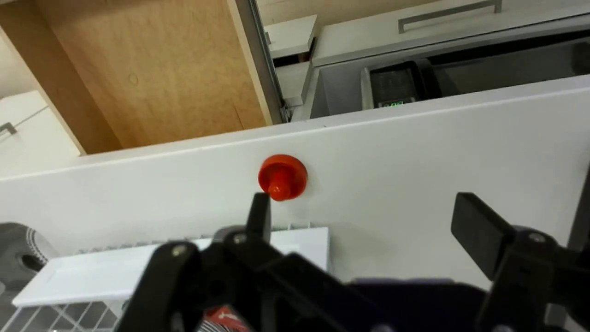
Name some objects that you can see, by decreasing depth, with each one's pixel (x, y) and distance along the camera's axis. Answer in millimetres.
white drawer: [14, 109]; 1167 mm
white drawer: [295, 36]; 985 mm
white drawer: [378, 34]; 929 mm
white drawer: [293, 79]; 801 mm
white drawer: [40, 143]; 771 mm
wooden cabinet: [120, 74]; 647 mm
black electronic device: [429, 75]; 642 mm
red plastic knob: [284, 177]; 506 mm

